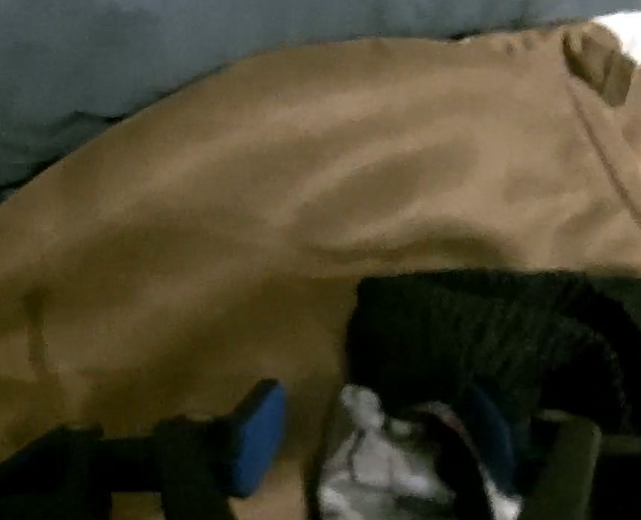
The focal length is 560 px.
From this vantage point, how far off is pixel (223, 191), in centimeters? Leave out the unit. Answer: 18.3
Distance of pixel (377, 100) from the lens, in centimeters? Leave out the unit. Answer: 20.5
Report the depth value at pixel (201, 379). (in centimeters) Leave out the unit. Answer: 16.2
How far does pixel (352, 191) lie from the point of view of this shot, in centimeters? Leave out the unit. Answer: 19.6
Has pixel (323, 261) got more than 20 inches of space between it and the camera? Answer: no
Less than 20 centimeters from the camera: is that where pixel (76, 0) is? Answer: yes
